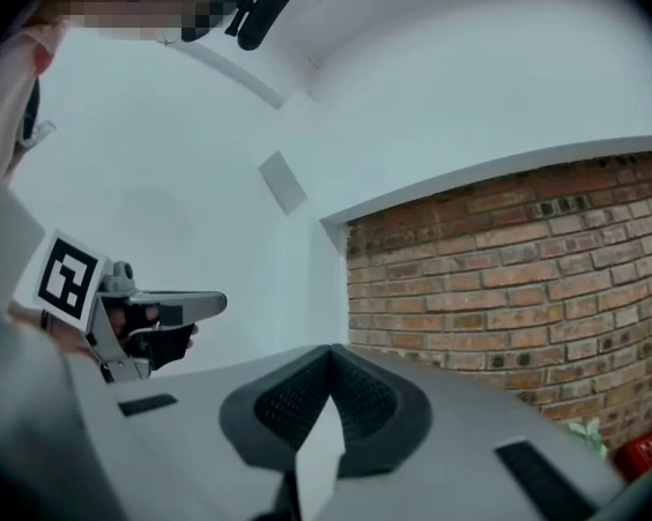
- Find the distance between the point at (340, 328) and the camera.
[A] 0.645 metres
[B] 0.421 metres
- A
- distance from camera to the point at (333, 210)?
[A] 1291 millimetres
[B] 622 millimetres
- B
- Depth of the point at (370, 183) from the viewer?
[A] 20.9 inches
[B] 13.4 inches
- A
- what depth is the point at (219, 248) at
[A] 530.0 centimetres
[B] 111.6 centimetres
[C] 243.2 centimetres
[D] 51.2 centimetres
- D
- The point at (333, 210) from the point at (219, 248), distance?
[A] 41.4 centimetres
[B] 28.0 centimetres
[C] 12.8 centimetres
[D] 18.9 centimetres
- A
